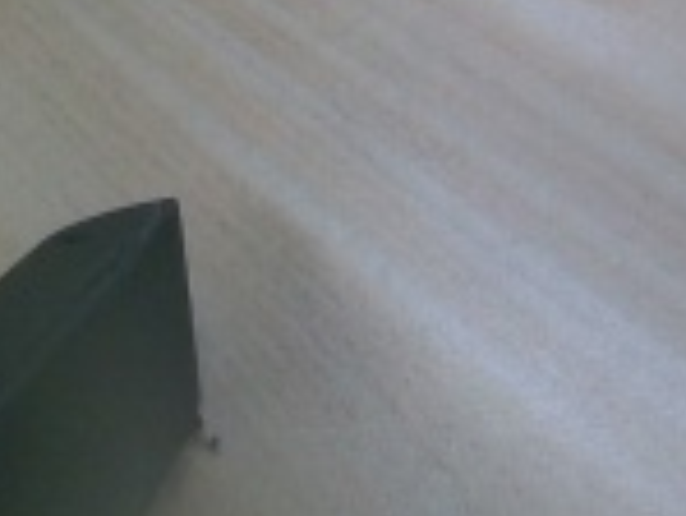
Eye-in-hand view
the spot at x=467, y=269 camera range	11.0 centimeters
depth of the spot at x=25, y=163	12.4 centimeters
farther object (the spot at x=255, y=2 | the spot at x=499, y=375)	the spot at x=255, y=2
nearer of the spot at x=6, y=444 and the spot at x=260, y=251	the spot at x=6, y=444
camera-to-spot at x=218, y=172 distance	12.0 centimeters
